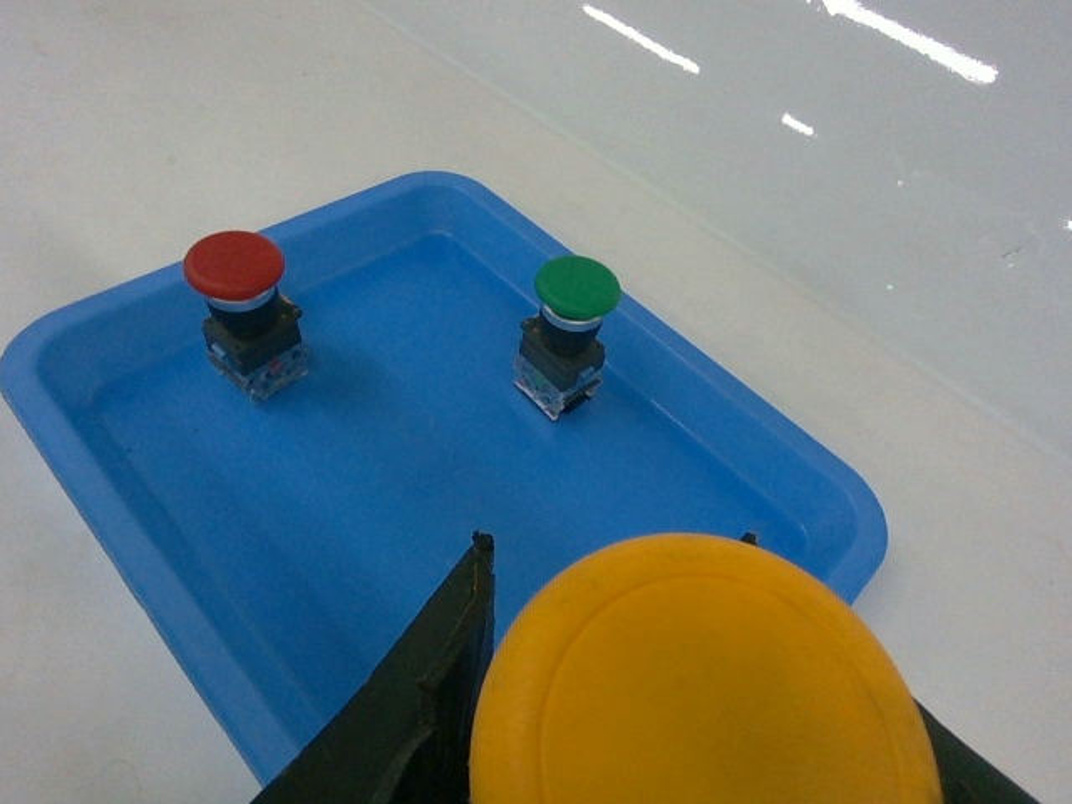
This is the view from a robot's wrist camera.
If the red button at (231, 267) were knocked directly away from the yellow cap at (682, 669), would it slide toward the left or right edge of the picture? -> Left.
If the green button at (578, 288) were pushed straight away from the red button at (231, 267), which way would it move from the camera's view, right or left? -> Right.
Once the photo is flipped left to right, which side of the frame holds the tray at (280, 531), left or right? -> Right.
